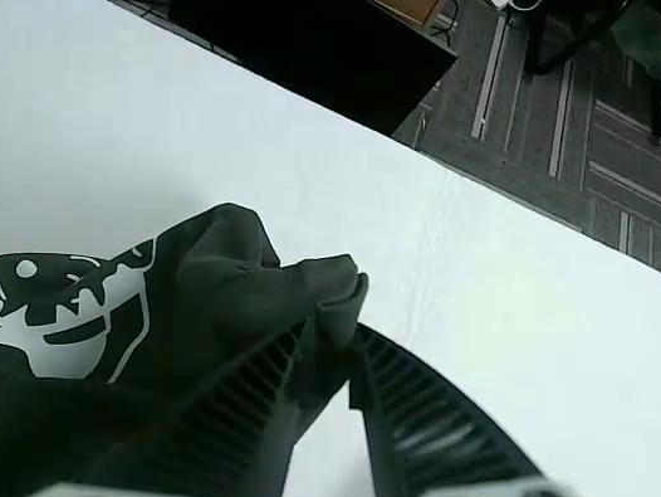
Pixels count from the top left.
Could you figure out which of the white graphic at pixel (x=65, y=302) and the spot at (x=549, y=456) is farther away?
The spot at (x=549, y=456).
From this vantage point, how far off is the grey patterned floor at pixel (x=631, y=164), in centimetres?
Roughly 149.4 cm.
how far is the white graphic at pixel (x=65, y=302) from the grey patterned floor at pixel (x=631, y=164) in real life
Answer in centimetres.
Roughly 154.2 cm.
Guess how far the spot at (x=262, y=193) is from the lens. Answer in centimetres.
Roughly 38.0 cm.
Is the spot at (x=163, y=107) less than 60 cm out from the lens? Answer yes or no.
Yes.
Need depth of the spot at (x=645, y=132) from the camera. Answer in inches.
Roughly 61.4 in.
